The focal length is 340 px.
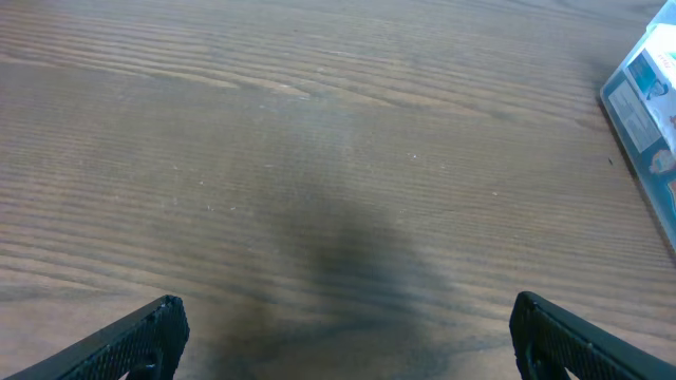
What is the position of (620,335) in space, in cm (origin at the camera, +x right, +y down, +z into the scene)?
(16.7, 8.6, 20.1)

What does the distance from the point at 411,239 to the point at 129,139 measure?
0.218 m

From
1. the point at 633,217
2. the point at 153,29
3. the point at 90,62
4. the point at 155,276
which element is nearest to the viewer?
the point at 155,276

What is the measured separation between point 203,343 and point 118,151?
6.12 inches

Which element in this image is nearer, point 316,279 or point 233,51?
point 316,279

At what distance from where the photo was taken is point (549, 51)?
368mm

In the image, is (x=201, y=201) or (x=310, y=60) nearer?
(x=201, y=201)

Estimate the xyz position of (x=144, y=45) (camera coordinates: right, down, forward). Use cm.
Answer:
(-18.2, -13.5, 31.7)

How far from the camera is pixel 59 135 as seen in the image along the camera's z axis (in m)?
0.251

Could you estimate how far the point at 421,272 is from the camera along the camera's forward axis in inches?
8.43

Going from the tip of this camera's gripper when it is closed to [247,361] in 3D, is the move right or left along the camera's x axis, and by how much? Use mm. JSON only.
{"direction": "left", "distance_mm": 47}

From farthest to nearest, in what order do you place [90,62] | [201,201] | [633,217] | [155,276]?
[90,62]
[633,217]
[201,201]
[155,276]

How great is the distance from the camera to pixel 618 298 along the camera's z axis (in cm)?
21.4

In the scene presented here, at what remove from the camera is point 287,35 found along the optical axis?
0.344 m

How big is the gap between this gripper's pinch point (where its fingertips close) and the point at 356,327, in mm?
107

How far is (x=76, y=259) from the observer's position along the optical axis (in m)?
0.201

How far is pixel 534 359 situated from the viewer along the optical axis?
0.071m

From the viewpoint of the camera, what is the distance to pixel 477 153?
0.274 metres

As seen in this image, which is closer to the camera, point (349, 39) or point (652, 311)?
point (652, 311)

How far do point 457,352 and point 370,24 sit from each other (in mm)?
324

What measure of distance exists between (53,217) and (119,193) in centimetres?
4.0

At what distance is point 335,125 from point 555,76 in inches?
9.34

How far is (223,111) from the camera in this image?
0.278m

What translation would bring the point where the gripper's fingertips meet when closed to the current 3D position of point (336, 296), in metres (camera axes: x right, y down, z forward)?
(-0.001, 0.028, 0.107)

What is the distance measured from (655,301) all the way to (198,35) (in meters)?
0.421

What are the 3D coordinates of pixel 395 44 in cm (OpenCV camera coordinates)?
(5.7, -14.9, 34.9)

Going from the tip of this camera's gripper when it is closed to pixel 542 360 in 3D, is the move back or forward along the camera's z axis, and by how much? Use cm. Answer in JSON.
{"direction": "back", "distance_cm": 2.7}
